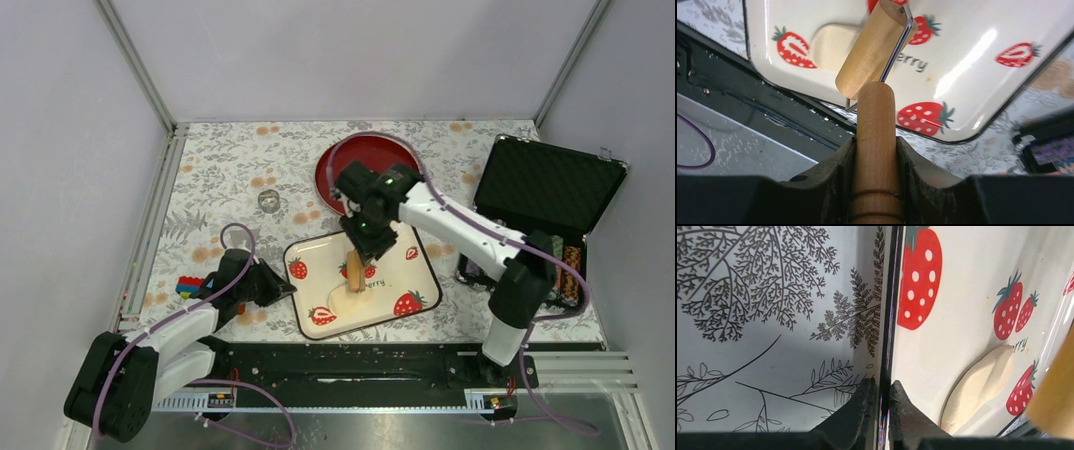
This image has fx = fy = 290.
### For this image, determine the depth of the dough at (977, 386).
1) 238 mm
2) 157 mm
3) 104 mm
1) 238 mm

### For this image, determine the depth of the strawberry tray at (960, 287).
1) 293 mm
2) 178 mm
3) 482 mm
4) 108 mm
2) 178 mm

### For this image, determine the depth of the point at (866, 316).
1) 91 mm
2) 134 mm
2) 134 mm

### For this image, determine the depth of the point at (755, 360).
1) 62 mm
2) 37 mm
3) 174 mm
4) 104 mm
4) 104 mm

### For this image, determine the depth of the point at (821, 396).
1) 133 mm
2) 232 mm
1) 133 mm

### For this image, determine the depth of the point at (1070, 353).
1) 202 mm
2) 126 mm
1) 202 mm

